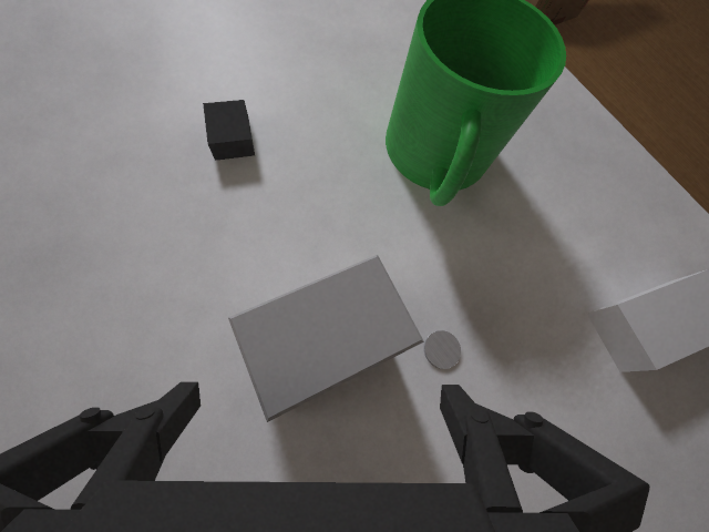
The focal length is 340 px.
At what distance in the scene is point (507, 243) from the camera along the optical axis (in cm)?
23.4

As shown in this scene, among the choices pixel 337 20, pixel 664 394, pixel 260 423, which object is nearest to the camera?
pixel 260 423

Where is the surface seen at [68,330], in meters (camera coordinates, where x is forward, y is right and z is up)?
(0.185, -0.157, -0.036)

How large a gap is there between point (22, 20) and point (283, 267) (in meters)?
0.284

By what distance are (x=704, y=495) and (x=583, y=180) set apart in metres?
0.210

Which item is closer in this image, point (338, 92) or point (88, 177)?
point (88, 177)

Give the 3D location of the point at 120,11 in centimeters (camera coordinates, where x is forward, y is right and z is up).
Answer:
(27.0, -18.8, 20.4)

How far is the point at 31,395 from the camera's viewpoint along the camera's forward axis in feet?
0.566

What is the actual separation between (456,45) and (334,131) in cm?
9.9

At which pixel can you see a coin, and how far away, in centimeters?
(442, 349), 20.1 centimeters

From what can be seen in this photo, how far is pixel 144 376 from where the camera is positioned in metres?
0.181

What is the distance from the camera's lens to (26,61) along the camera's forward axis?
0.799ft

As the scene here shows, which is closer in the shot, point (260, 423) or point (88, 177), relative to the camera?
point (260, 423)

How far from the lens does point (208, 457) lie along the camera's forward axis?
0.562 feet

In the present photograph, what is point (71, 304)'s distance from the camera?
0.622 feet

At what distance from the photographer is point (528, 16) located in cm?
19.3

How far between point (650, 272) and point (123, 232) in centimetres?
35.4

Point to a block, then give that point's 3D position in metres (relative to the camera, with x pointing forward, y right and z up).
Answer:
(322, 335), at (0.139, -0.013, -0.029)

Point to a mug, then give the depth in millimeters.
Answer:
[445, 99], 176 millimeters

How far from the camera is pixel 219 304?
19.9cm
